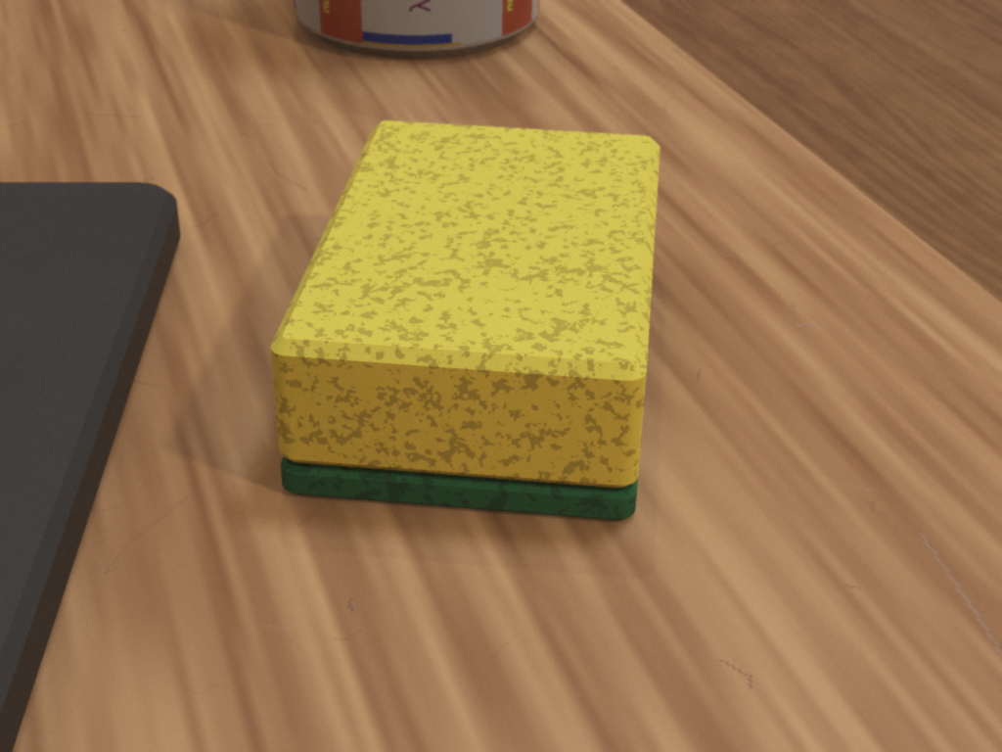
[request] If you measured straight from point column 616, row 311 to point column 610, row 91 with a ruler, what would you get (inches)? No need to be exact. Just the number.
[reply] 7
[request] Assess if point column 466, row 225 is at a larger distance from the camera than point column 641, row 373. True or false?
[reply] True.
[request] How much deeper does point column 610, row 91 sit in the image than point column 630, row 487 (inches)? No need to be exact. Just the number.
[reply] 6
[request] Depth of the sponge at pixel column 476, row 324 from the viewer (inches)? No need to be exact. Just the number.
[reply] 9
[request] From the viewpoint of this shot, is point column 616, row 311 under 5 inches away? True or false?
[reply] False.
[request] Estimate the distance that separates point column 466, row 225 and point column 811, row 299. Report lengths in inches. No need to be exact. Just the number.
[reply] 3
[request] Could you estimate how much farther point column 811, row 299 is from the camera than point column 400, row 311 (inches)? No need to be exact. Just the number.
[reply] 3
